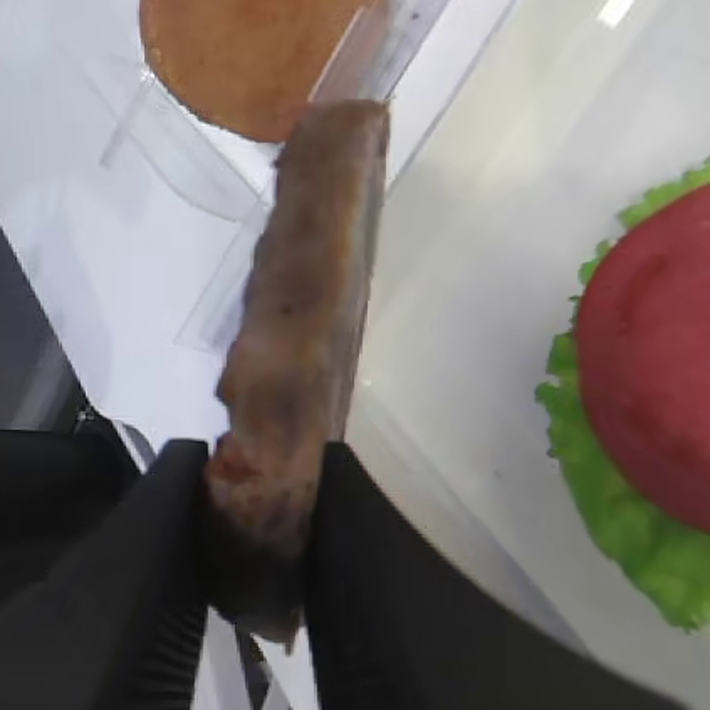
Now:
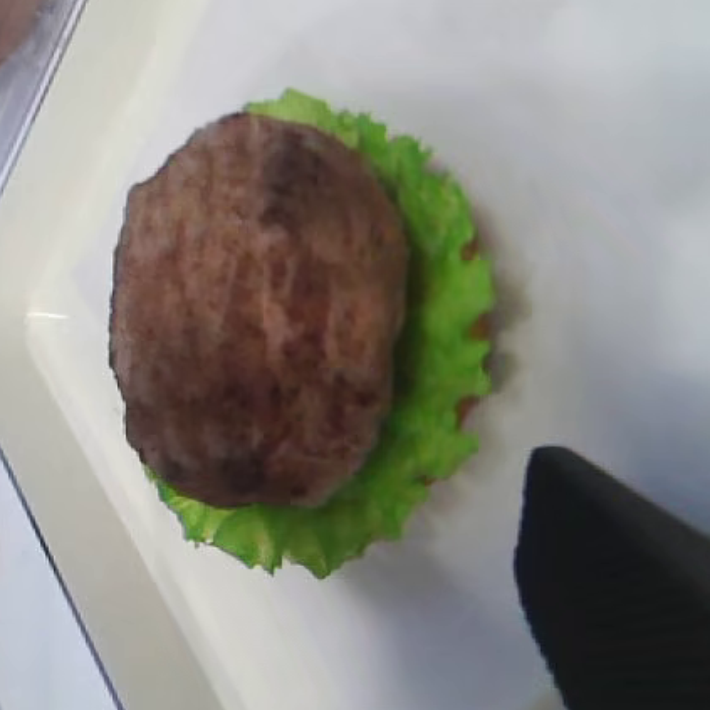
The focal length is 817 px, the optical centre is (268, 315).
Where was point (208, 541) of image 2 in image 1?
[708, 630]
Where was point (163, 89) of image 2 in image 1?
[553, 140]
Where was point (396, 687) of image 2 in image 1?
out of view
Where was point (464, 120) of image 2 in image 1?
out of view
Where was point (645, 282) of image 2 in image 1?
out of view
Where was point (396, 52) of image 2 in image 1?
out of view
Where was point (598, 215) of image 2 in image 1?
out of view
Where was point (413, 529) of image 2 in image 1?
out of view
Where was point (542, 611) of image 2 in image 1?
on the gripper
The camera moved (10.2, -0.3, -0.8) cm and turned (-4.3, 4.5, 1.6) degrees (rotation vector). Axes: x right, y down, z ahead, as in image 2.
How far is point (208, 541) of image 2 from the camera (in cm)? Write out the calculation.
Same point in image 1: (708, 630)
Lens distortion: small
Corrected for the turn = (708, 630) rotated by (4.3, -4.5, -1.6) degrees = (626, 540)
Parallax in x = 626 - 208 = 418 px
Pixels from centre = 626 - 268 = 358 px
Depth = (focal length * move right - pixels from centre * move ahead) / parallax = (817 * 10.2 - 358 * (-0.8)) / 418 = (8333.4 - (-286.4)) / 418 = 8619.8 / 418 = 20.6 cm
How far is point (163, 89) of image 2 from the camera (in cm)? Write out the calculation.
Same point in image 1: (553, 140)
Lens distortion: small
Corrected for the turn = (553, 140) rotated by (4.3, -4.5, -1.6) degrees = (482, 73)
Parallax in x = 482 - 163 = 319 px
Pixels from centre = 482 - 268 = 214 px
Depth = (focal length * move right - pixels from centre * move ahead) / parallax = (817 * 10.2 - 214 * (-0.8)) / 319 = (8333.4 - (-171.2)) / 319 = 8504.6 / 319 = 26.7 cm
